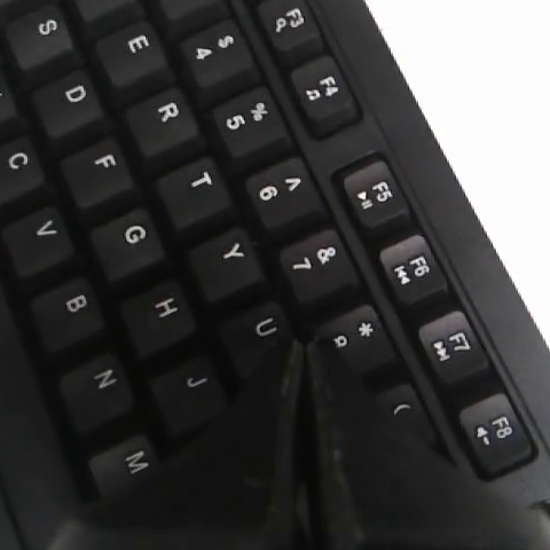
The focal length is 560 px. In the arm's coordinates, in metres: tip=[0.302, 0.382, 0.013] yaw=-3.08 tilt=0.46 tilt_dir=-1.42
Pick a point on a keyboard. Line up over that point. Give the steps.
Keyboard: at (127, 171)
Going straight down, the gripper lands at: (304, 406)
Gap right in the picture ≈ -0.043 m
Gap up in the picture ≈ 0.054 m
Picture right, in the arm's axes = (cos(yaw), sin(yaw)) = (cos(-3.08), sin(-3.08)) = (-0.998, -0.062)
Picture up, in the arm's axes = (-sin(yaw), cos(yaw)) = (0.062, -0.998)
Move = gap right * picture right + gap up * picture up = -0.043 * (-0.998, -0.062) + 0.054 * (0.062, -0.998) = (0.046, -0.051) m
Target = tip + move = (0.302, 0.382) + (0.046, -0.051) = (0.348, 0.331) m
Distance to move = sqrt(0.046^2 + (-0.051)^2) = 0.069 m
Already lined up (within 0.02 m)? 0.069 >= 0.02, so no
